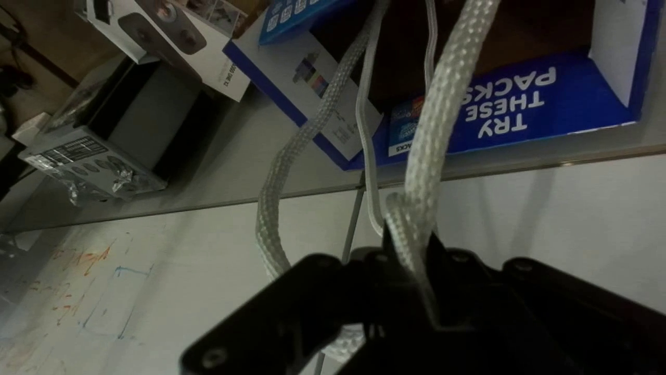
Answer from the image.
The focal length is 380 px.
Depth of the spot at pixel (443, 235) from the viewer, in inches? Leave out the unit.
12.9
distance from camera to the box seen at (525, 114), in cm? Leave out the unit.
29.6
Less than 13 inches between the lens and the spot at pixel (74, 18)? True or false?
False.
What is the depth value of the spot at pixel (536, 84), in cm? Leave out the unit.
30.4
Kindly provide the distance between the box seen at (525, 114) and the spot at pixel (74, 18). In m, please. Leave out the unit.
0.698
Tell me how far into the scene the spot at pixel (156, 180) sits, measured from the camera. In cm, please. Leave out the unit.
57.6
